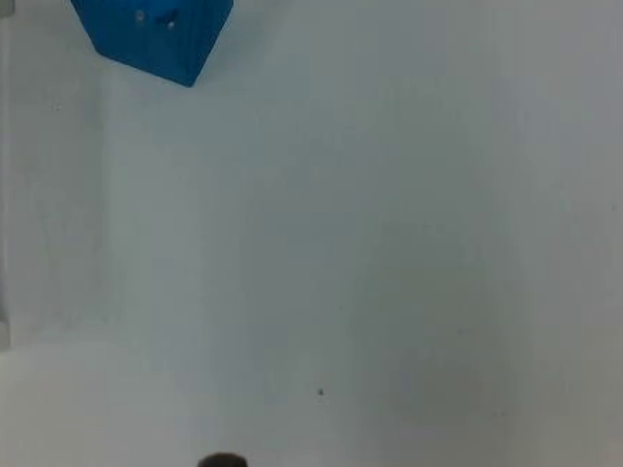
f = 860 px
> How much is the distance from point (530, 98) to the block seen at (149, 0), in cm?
17.0
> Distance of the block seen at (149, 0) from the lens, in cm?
35.9
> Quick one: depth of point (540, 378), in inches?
13.6
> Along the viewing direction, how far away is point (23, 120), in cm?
39.9
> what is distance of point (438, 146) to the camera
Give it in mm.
385
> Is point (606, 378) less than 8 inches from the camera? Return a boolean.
false
